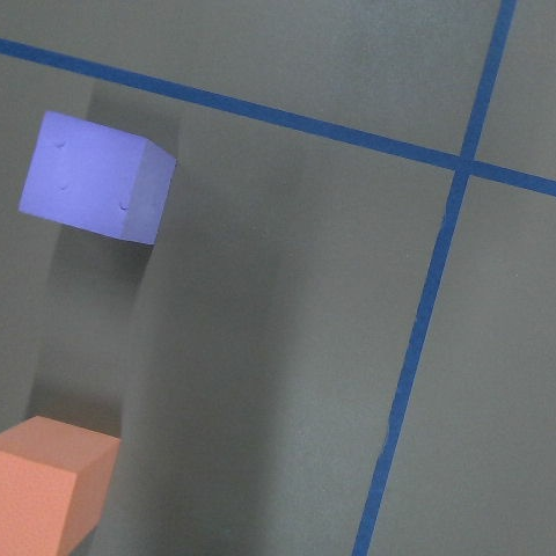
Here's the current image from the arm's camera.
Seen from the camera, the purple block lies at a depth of 0.304 m.
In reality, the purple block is 0.081 m wide.
